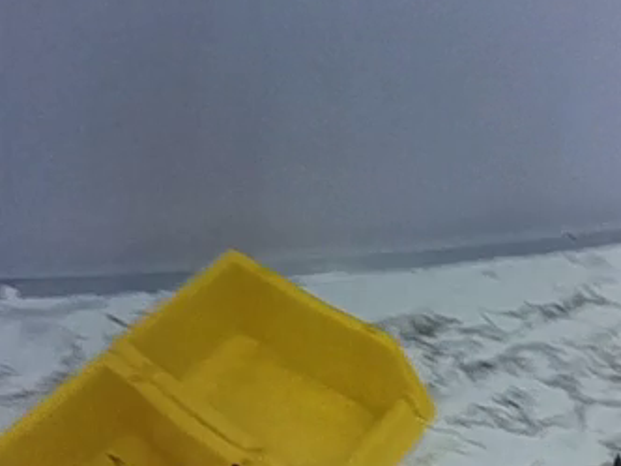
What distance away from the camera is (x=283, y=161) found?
50.3 centimetres

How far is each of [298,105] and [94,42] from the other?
16.0 cm

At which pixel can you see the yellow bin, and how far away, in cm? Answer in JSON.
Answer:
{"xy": [356, 341], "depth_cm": 41.1}

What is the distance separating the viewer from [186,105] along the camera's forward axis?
0.46 meters

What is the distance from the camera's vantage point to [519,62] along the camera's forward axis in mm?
466

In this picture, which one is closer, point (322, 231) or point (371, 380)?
point (371, 380)

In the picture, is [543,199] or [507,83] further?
[543,199]

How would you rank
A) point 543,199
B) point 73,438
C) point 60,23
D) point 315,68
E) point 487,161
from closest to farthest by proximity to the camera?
point 73,438 < point 60,23 < point 315,68 < point 487,161 < point 543,199

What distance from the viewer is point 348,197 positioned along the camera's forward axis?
53.6 centimetres

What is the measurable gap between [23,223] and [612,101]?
526 mm

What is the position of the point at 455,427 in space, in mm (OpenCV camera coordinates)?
(100, 141, 431)

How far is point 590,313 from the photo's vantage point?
0.51m

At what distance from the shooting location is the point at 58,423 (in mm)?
363

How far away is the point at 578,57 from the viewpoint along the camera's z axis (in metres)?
0.47

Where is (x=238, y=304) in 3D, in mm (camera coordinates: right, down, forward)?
(-55, 54, 475)

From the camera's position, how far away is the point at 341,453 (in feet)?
1.36

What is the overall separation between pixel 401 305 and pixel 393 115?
15.8cm

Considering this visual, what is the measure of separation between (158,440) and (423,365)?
0.675 feet
